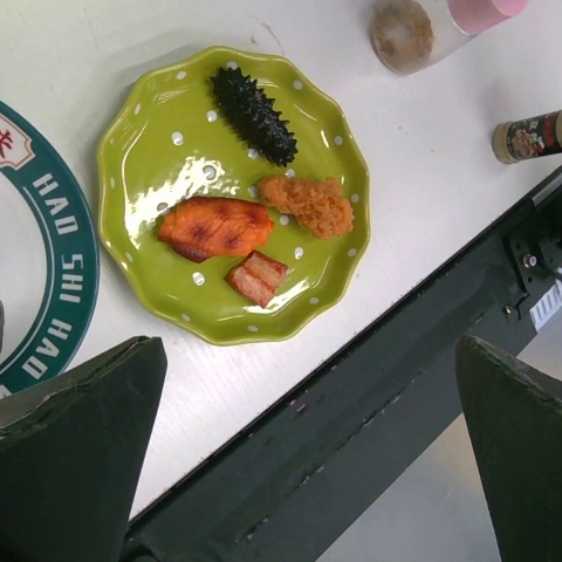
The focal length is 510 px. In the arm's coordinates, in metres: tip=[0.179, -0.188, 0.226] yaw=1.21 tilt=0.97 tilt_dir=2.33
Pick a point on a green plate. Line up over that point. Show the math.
Green plate: at (176, 157)
Spot straight below the gripper: (147, 306)
Offset right in the image ≈ 0.021 m
Offset up in the image ≈ 0.094 m
Image right, in the arm's axes = (cos(yaw), sin(yaw)) = (cos(1.21), sin(1.21)) = (0.353, 0.936)
Image up, in the arm's axes = (-sin(yaw), cos(yaw)) = (-0.936, 0.353)
Move = offset right * image right + offset up * image up = 0.021 * (0.353, 0.936) + 0.094 * (-0.936, 0.353) = (-0.081, 0.053) m
Goal = tip + move = (0.179, -0.188) + (-0.081, 0.053) = (0.098, -0.135) m
Distance to move = sqrt((-0.081)^2 + 0.053^2) = 0.097 m
Lined up already (within 0.02 m)? 0.097 >= 0.02, so no
